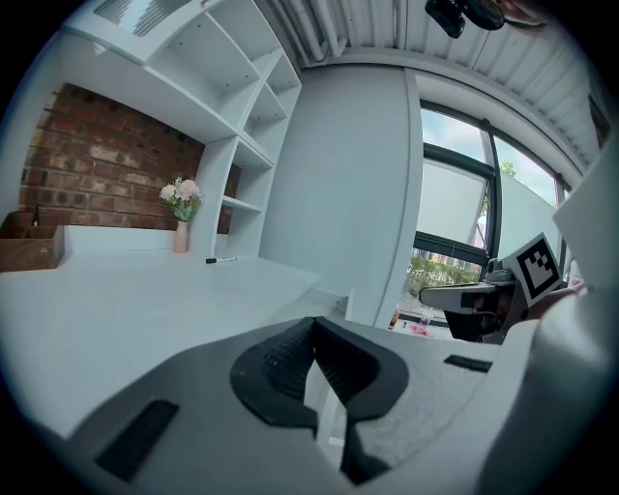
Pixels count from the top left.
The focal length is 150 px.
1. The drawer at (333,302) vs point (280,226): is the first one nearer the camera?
Yes
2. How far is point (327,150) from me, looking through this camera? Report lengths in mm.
941
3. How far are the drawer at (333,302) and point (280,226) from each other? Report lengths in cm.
66.6
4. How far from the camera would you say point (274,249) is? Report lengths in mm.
1070
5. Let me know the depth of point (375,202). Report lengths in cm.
87.1
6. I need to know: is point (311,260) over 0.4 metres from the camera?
Yes
